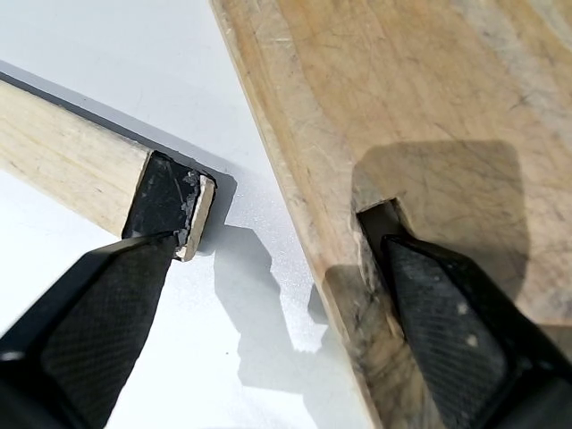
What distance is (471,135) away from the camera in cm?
9.2

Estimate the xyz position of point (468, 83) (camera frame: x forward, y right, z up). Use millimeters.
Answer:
(97, 65, 53)

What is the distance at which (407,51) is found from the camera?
104 millimetres

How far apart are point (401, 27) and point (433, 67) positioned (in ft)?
0.070

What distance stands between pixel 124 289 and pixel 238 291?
0.051m

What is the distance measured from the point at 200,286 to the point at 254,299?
0.080ft

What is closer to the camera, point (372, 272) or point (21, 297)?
point (372, 272)

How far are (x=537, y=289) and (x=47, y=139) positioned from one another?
195 mm

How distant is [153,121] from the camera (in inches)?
5.10

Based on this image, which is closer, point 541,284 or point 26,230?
point 541,284

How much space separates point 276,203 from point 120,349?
74mm

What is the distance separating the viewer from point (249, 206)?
119 millimetres

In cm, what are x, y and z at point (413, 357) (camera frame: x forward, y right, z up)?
(8.4, 3.9, -4.0)

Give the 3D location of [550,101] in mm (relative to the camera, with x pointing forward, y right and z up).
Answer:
(95, 93, 46)

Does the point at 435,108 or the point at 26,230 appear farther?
the point at 26,230

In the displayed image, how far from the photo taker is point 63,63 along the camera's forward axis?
0.141 meters

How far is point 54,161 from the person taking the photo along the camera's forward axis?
11.8cm

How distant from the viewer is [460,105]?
9.4 centimetres

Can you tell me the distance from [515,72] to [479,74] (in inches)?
0.50

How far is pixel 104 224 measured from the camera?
0.114 m

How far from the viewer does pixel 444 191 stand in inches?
3.57
